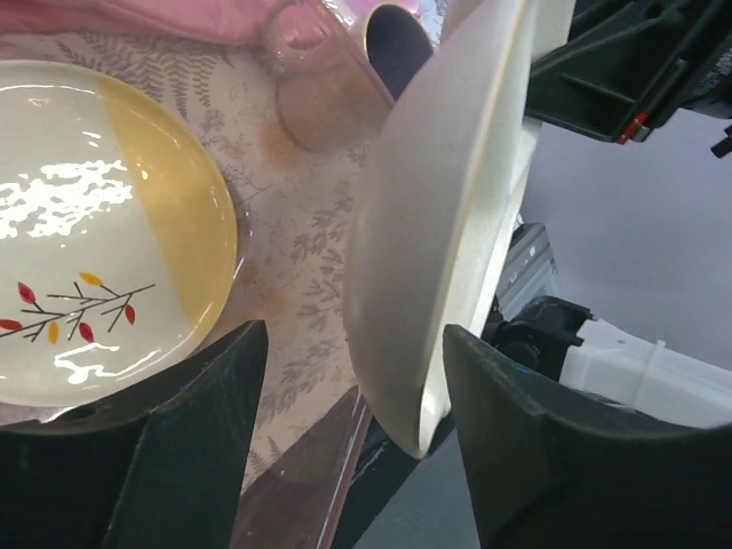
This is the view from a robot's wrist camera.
Input: What distance is the spot at pixel (323, 28) from the camera at?
Output: 0.330 m
Input: What's the additional depth of the spot at pixel (174, 305) compared with the spot at pixel (333, 515)?
Output: 0.099 m
Input: How far does the spot at pixel (256, 259) sit from the spot at pixel (143, 312)?
Output: 0.104 m
Input: Of the spot at pixel (256, 259) and the spot at pixel (143, 312), which sits deeper in the scene?
Output: the spot at pixel (256, 259)
Input: Along the viewing direction, how far away is the spot at pixel (478, 114)?
Output: 0.093 m
Input: depth of the spot at pixel (273, 32)
Output: 0.357 m
Input: Quick check: how far is the spot at pixel (333, 515) from the spot at pixel (273, 32)?
Output: 0.347 m
Input: Determine the distance from the spot at pixel (478, 114) to the spot at pixel (174, 305).
Output: 0.278 m
